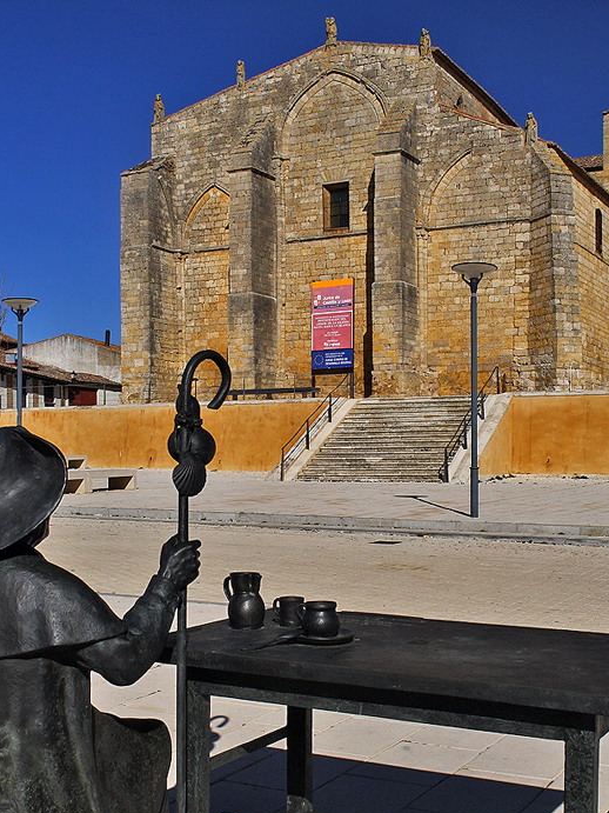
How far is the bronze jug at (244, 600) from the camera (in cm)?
339.1
